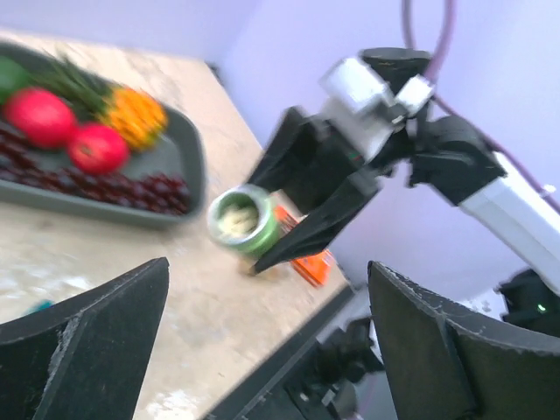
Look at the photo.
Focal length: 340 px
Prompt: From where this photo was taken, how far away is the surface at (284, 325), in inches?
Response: 25.1

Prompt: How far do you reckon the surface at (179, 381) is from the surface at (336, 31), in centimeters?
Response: 75.6

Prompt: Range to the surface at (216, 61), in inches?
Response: 37.8

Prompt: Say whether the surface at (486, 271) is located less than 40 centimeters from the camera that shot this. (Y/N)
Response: N.

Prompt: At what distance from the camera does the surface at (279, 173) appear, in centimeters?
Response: 31.2

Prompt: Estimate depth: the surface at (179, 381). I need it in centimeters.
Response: 46.4

